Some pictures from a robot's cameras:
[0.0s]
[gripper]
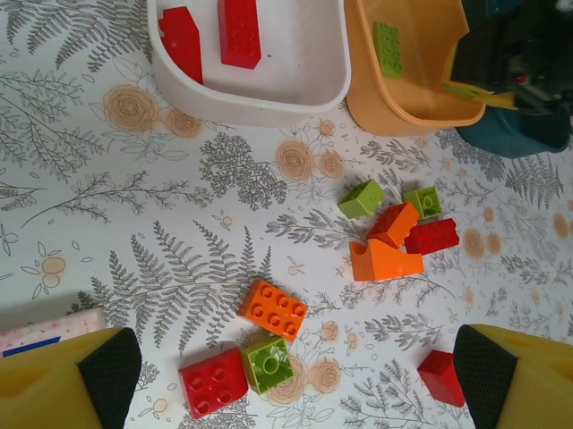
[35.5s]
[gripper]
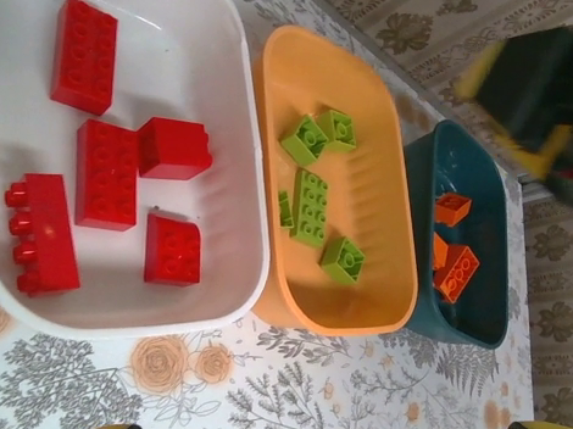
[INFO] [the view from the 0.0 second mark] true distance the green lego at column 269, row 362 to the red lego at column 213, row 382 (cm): 4.5
